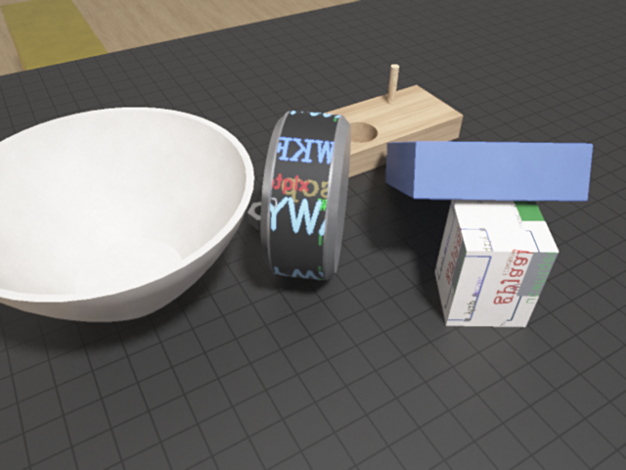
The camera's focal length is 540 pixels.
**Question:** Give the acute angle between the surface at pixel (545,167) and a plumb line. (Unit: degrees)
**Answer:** 33°.

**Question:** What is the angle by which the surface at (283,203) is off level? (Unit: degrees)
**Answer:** 57°.

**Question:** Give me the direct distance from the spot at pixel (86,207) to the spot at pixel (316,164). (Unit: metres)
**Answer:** 0.14m.

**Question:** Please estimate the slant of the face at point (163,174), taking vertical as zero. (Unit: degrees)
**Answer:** 34°.

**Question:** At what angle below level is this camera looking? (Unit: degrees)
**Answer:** 43°.

